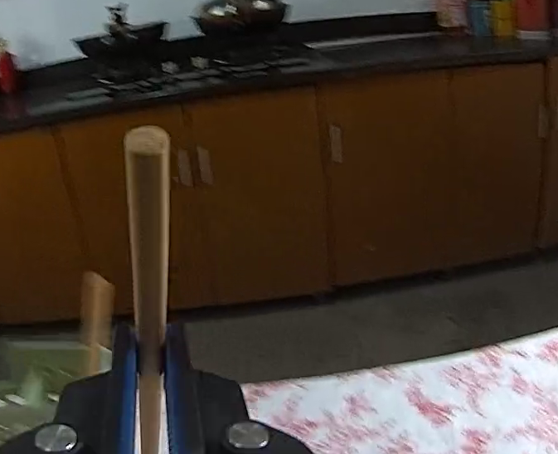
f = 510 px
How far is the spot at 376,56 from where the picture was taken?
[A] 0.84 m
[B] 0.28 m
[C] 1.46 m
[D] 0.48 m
[C]
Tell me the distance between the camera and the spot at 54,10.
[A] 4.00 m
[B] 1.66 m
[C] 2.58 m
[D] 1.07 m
[B]
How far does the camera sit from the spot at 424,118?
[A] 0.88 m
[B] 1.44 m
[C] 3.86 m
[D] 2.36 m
[B]
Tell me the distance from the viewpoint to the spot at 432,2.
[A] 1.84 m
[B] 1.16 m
[A]
